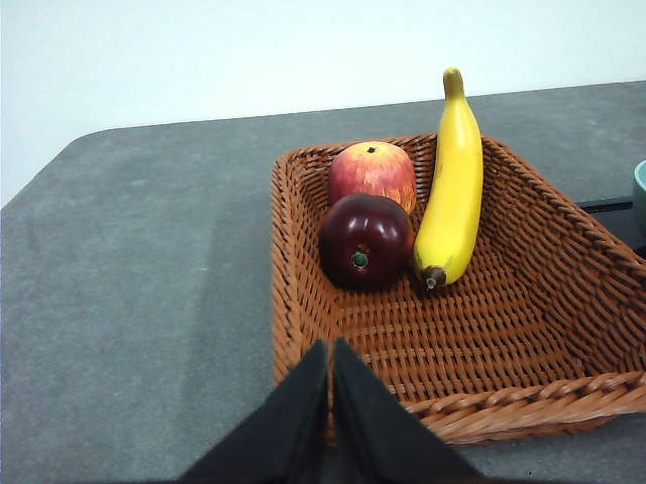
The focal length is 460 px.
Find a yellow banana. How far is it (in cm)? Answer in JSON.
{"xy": [445, 241], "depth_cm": 29.6}
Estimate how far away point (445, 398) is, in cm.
18.1
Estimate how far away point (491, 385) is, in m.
0.248
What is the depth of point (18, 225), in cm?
44.7
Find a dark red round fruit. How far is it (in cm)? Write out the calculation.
Pixel: (366, 237)
Endpoints: (358, 289), (373, 194)
Apparent span = √((373 − 358)² + (289 − 194)²) = 96 px
Actual span ≈ 6.4 cm
Depth = focal length × actual span ÷ apparent span = 460 × 6.4 ÷ 96 = 30.7 cm
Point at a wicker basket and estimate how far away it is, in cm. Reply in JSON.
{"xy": [526, 348], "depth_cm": 26.8}
